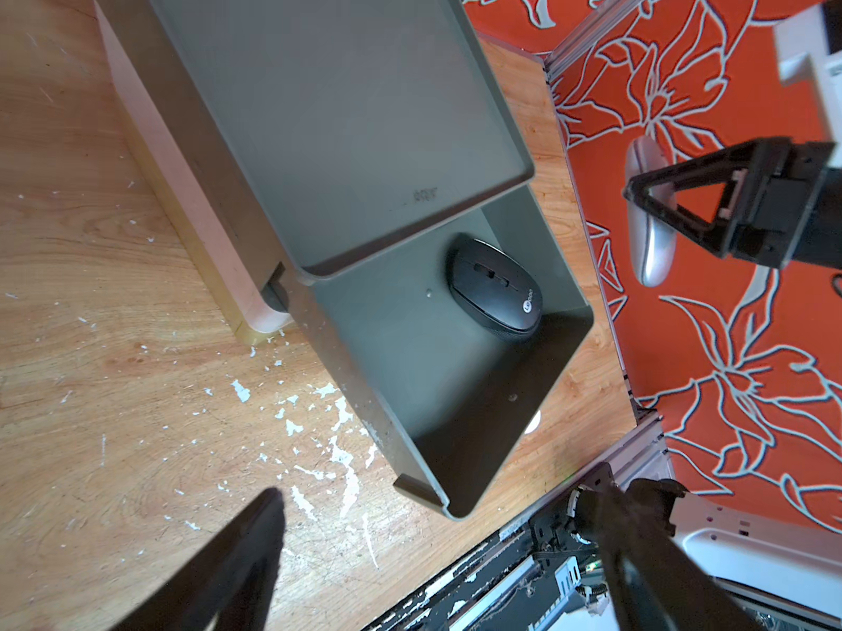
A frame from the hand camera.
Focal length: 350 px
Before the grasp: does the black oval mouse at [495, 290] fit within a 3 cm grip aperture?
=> No
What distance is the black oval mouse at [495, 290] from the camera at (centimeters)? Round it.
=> 28 cm
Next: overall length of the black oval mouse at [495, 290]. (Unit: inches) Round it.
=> 4 in
